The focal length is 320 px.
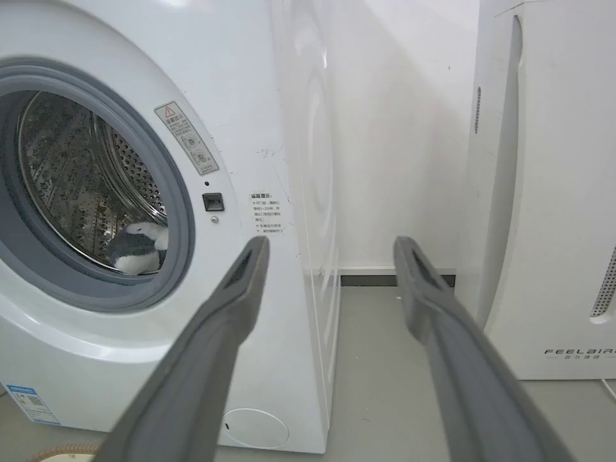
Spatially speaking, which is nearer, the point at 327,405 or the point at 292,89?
the point at 292,89

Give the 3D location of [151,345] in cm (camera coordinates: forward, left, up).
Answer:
(49.5, 24.1, -17.7)

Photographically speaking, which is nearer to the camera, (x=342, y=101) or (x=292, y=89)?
(x=292, y=89)

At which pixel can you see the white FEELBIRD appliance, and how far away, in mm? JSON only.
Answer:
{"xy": [557, 192], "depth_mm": 430}

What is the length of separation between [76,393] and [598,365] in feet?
3.191

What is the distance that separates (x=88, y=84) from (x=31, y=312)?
0.400 m

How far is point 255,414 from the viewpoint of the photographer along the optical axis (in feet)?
1.664

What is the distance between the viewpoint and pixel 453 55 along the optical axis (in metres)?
0.676

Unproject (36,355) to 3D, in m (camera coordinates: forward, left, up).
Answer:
(0.532, 0.453, -0.207)

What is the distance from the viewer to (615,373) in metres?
0.567

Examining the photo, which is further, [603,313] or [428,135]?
[428,135]

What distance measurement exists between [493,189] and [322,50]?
0.425 metres

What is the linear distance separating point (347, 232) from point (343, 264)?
0.363 ft

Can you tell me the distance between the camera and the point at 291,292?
385 millimetres

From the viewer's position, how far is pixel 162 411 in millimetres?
59

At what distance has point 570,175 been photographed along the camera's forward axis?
417mm

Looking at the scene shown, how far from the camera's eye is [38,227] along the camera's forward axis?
52.7cm

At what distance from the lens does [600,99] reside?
1.220ft
